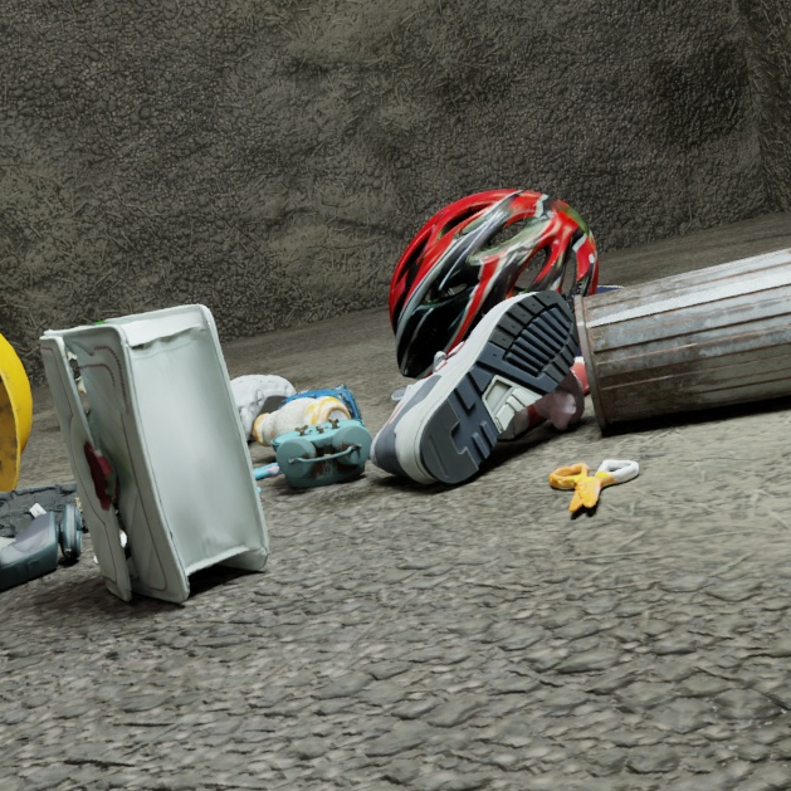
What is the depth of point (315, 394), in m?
1.290
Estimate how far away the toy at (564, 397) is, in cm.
108.7
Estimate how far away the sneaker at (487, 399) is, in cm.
102.6
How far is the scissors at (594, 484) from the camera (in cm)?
82.8
